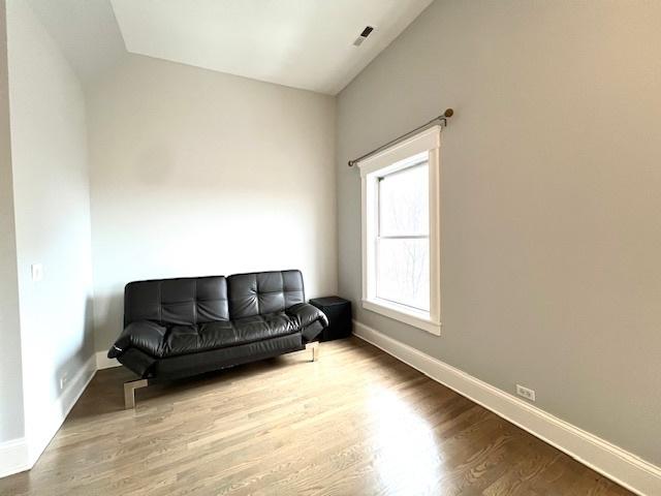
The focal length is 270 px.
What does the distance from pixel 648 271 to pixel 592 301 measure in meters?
0.27

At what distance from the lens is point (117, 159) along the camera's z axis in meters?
2.75

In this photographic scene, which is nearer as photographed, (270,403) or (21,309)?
(21,309)

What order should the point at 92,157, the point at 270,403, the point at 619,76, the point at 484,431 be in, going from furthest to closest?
the point at 92,157
the point at 270,403
the point at 484,431
the point at 619,76

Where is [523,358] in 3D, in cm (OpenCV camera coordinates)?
(126, 72, 177)

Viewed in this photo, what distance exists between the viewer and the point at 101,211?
2715mm

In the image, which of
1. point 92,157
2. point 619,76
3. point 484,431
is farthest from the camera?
point 92,157

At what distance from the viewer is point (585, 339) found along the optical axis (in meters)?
1.49

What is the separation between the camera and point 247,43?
8.97 ft

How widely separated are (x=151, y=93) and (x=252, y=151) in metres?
1.15

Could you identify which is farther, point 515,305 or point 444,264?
point 444,264

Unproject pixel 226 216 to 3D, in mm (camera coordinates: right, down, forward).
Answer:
(-1238, -376, 3221)

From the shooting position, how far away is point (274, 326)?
2551mm

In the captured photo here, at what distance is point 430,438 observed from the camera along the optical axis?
1680 millimetres

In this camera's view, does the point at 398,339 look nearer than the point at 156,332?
No

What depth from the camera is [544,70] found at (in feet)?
5.29

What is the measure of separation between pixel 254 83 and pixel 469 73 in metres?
2.49

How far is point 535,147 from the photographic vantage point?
1.67 metres

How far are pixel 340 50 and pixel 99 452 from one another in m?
3.83

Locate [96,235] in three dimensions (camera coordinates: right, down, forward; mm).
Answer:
(-2334, -129, 2693)

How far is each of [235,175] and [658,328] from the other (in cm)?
356

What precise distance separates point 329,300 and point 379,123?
2.22 meters

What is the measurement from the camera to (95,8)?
6.88 ft
